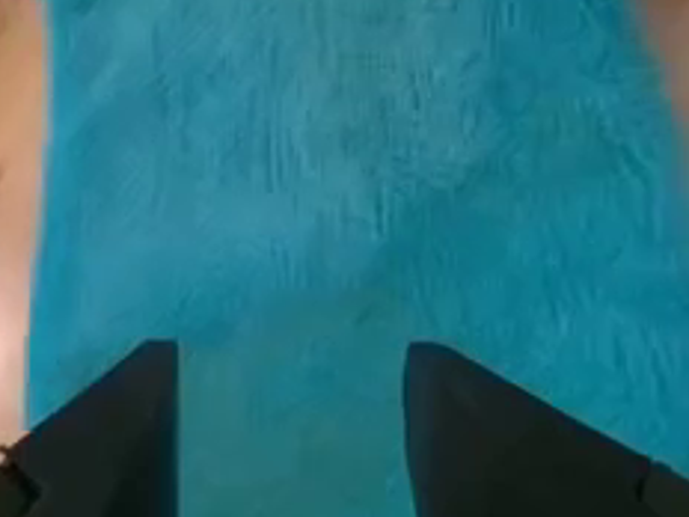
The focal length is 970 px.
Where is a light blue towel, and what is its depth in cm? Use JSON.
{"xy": [369, 164], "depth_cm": 20.7}
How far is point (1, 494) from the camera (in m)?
0.069
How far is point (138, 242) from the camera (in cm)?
22.8
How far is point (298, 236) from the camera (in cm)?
20.6
